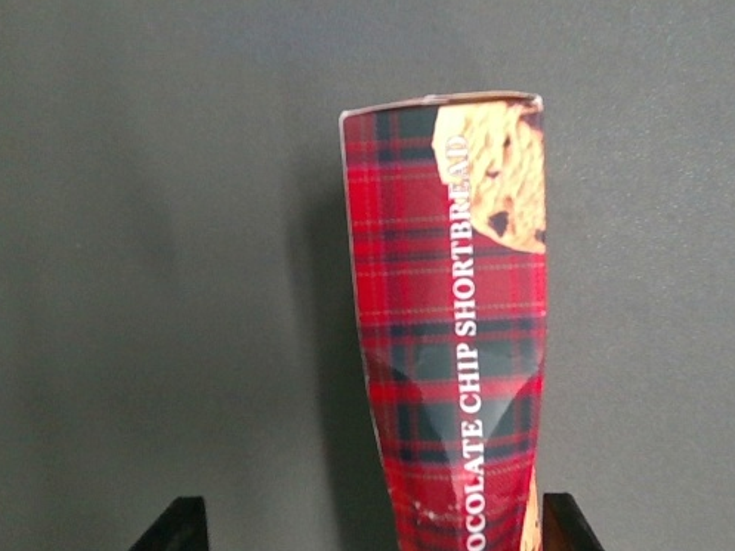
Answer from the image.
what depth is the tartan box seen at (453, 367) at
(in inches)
4.6 in.
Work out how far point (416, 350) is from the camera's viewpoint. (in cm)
About 11.7 cm.
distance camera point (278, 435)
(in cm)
Around 21.1 cm.
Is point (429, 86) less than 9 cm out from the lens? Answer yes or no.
no
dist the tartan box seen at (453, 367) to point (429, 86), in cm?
It comes to 11.6 cm.
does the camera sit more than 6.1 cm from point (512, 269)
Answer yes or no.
yes
